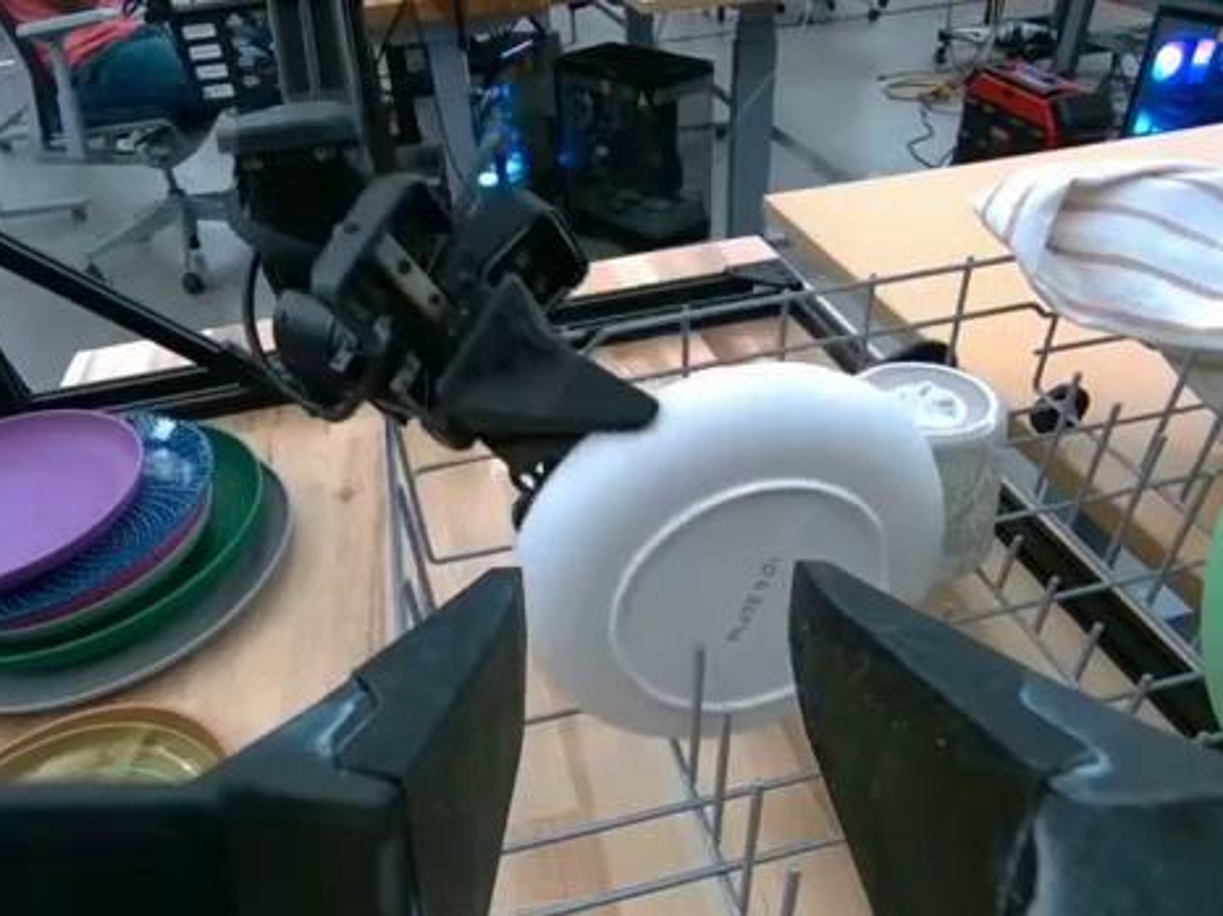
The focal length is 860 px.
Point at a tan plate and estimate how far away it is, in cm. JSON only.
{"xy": [122, 744], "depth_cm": 46.7}
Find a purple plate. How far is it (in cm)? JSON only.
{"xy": [1, 499], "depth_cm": 60.1}
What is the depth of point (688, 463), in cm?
31.4
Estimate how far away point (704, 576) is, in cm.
33.2
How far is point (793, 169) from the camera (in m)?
2.924
